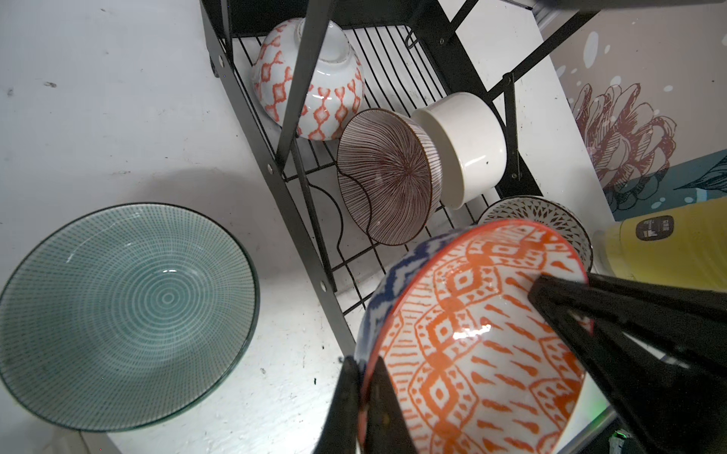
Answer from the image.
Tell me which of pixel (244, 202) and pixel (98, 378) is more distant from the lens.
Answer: Pixel (244, 202)
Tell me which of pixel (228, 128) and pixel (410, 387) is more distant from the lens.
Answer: Pixel (228, 128)
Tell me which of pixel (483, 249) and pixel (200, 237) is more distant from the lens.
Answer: Pixel (200, 237)
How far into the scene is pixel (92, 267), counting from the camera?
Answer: Roughly 156 millimetres
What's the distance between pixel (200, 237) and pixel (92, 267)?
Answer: Roughly 60 millimetres
